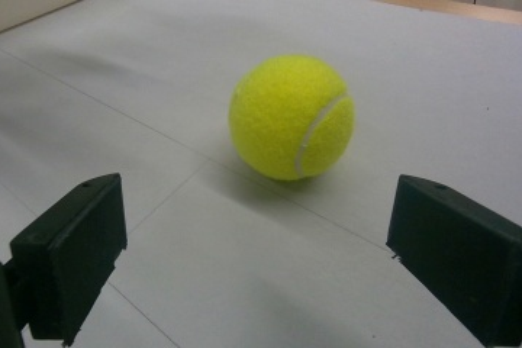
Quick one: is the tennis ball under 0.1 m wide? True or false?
True.
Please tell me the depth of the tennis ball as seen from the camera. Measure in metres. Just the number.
0.142
